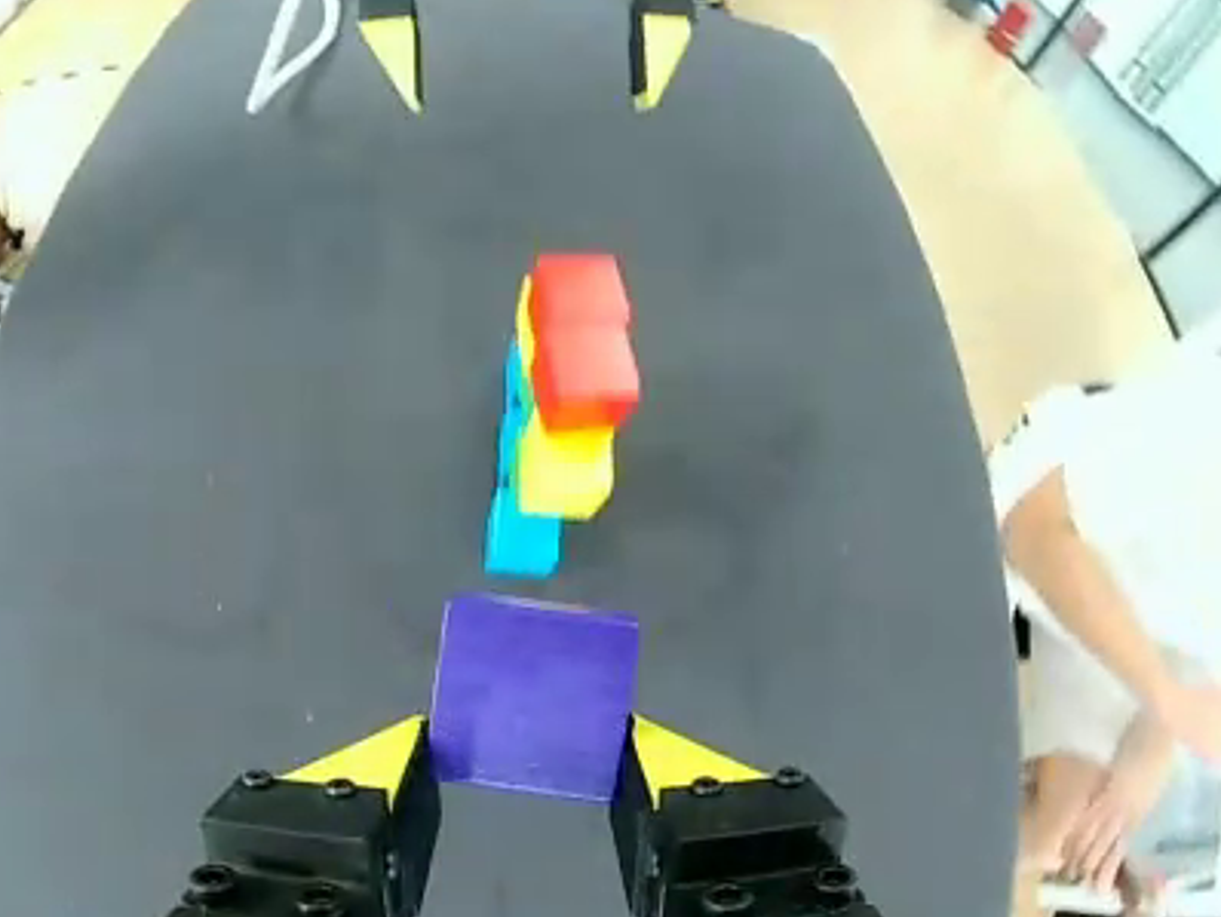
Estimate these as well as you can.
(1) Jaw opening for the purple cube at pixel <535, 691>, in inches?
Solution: Close to 1.1 inches.
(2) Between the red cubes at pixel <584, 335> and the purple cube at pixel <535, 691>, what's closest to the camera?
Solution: The purple cube, I think.
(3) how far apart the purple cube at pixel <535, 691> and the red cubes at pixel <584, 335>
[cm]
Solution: Straight line: 15.8 centimetres.
